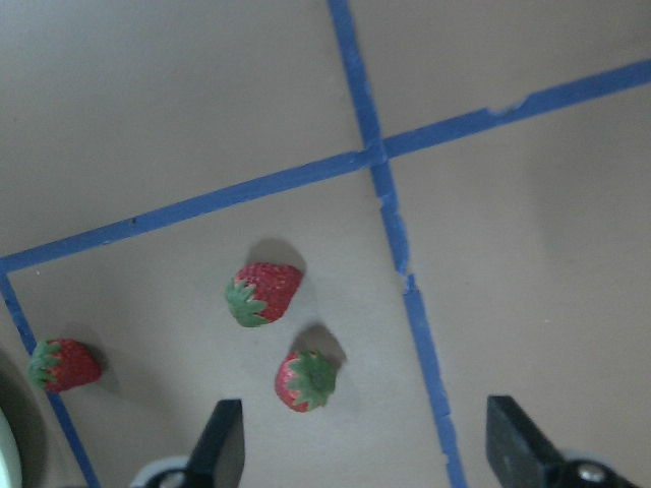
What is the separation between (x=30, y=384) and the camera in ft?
1.005

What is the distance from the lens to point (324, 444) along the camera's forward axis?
279mm

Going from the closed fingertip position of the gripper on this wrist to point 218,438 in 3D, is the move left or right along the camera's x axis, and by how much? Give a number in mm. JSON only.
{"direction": "left", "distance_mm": 41}

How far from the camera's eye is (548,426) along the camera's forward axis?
0.251 meters

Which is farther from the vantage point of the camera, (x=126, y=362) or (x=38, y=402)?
(x=38, y=402)

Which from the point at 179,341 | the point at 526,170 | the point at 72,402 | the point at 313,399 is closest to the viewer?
the point at 526,170

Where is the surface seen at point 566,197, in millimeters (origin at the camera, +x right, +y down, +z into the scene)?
(111, -22, 219)

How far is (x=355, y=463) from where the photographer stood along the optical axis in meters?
0.278

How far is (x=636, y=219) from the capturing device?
0.711ft

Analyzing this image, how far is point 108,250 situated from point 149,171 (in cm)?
5.5

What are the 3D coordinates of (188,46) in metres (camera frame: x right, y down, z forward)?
(-0.068, -0.098, 0.231)

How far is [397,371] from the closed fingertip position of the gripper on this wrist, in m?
0.101

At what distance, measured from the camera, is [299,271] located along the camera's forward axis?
9.92 inches

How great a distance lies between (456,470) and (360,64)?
0.225 meters

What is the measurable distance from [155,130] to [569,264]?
21.8 centimetres

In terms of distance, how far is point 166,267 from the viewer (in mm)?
266

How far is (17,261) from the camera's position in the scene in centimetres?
28.3

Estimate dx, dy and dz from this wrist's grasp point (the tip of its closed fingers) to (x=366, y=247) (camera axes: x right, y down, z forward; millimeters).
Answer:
(8, -57, 82)

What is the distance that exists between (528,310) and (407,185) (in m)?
0.088

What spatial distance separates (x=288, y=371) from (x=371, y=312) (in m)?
0.053

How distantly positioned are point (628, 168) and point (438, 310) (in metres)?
0.109

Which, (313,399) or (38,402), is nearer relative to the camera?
(313,399)

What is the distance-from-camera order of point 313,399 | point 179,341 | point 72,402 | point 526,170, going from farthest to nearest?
point 72,402
point 179,341
point 313,399
point 526,170

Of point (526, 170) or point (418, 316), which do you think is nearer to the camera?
point (526, 170)

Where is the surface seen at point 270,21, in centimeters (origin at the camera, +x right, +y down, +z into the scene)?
(-2.7, -10.5, 22.2)

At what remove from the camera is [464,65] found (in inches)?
8.35

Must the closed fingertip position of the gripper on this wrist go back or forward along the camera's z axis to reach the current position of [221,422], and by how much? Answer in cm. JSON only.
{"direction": "back", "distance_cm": 2.7}
